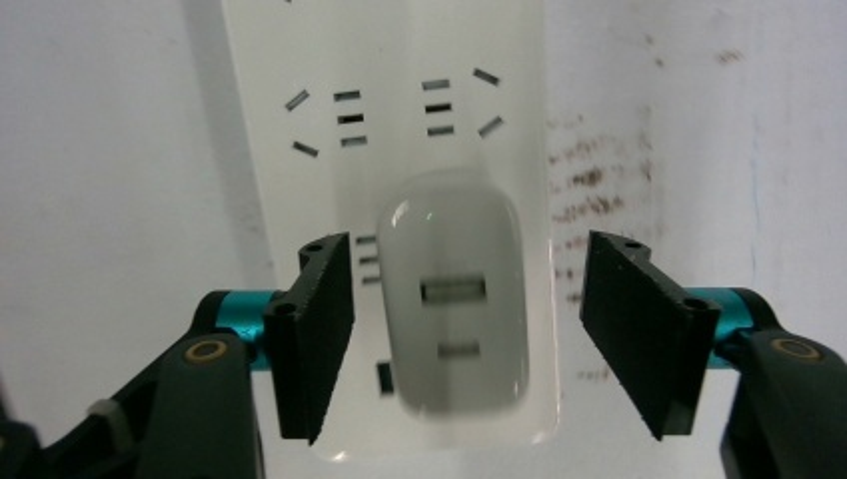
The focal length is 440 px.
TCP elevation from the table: 4.8cm
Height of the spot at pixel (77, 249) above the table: 0.0cm
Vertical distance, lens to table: 15.7cm
